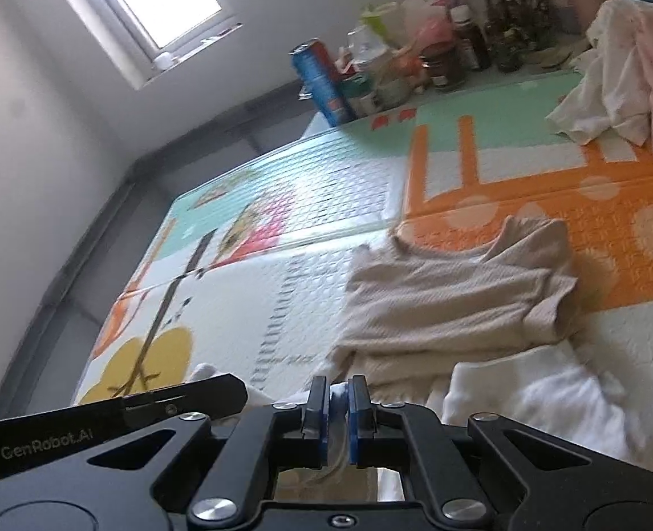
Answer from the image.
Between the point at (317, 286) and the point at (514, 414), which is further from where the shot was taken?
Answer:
point at (317, 286)
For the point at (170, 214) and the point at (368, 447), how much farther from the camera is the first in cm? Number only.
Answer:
83.4
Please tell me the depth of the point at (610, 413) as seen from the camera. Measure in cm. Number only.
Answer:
19.8
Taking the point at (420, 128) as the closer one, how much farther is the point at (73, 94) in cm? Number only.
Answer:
100.4
